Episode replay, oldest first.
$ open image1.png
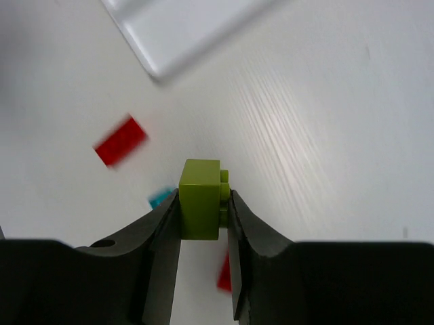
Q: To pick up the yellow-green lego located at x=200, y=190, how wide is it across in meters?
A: 0.024 metres
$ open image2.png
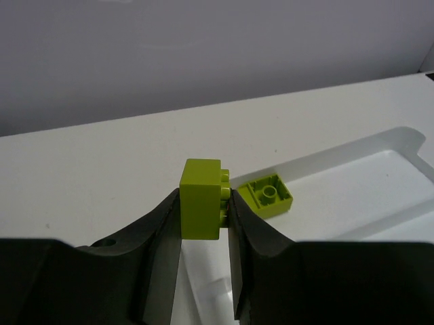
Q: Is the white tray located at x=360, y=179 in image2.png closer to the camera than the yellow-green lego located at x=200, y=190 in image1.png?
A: No
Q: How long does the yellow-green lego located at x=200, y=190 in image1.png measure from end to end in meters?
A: 0.042 metres
